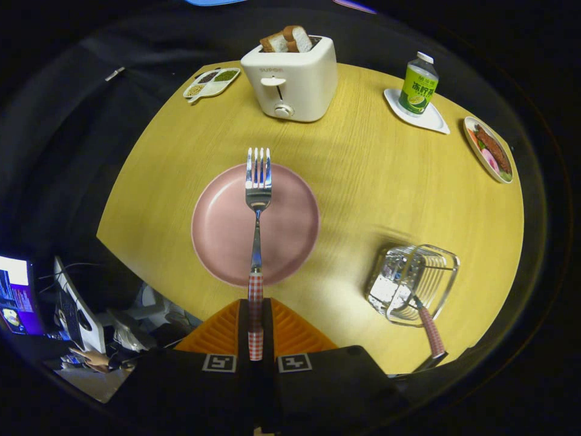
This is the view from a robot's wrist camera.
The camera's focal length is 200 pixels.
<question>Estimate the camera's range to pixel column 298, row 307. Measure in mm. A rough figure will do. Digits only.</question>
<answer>270</answer>
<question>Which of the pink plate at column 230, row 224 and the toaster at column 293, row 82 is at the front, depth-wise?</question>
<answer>toaster</answer>
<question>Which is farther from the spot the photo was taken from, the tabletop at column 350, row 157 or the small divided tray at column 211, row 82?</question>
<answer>small divided tray</answer>
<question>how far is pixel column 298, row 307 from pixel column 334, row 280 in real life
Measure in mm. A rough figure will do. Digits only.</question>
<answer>71</answer>
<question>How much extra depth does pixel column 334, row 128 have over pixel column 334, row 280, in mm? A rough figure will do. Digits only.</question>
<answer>55</answer>
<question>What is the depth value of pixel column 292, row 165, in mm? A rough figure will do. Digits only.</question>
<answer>320</answer>
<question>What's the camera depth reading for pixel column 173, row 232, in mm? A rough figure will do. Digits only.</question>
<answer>323</answer>
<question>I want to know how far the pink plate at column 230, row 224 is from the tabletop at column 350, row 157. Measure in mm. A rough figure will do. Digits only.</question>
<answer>235</answer>
